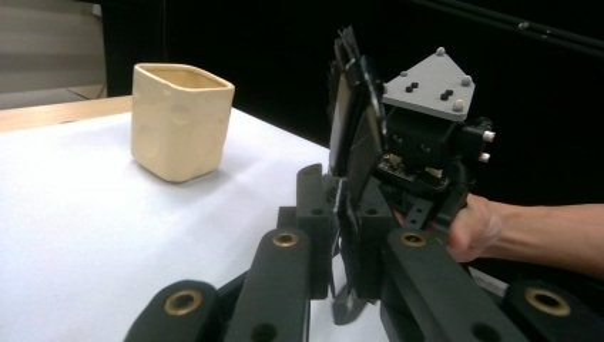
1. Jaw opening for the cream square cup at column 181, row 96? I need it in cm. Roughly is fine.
10 cm
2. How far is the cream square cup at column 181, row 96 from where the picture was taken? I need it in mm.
286 mm
